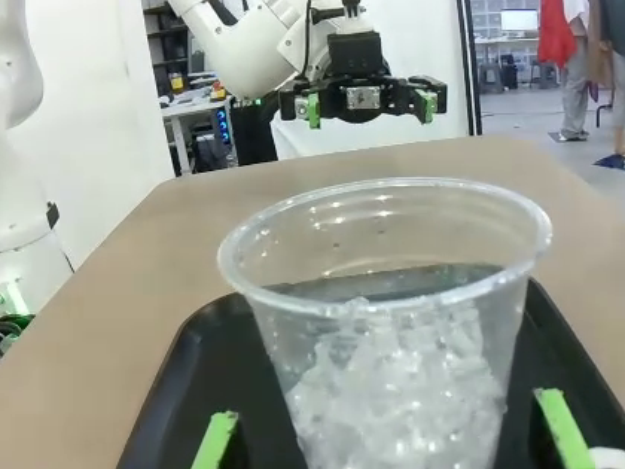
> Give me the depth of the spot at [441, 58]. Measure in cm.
Around 209.8cm
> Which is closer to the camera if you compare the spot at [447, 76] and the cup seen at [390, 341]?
The cup seen at [390, 341]
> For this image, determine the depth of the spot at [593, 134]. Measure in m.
Around 4.044m
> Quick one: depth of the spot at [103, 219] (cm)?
Around 172.9cm
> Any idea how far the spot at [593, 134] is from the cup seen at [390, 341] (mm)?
Around 4669mm
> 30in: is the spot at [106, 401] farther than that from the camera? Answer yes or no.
No
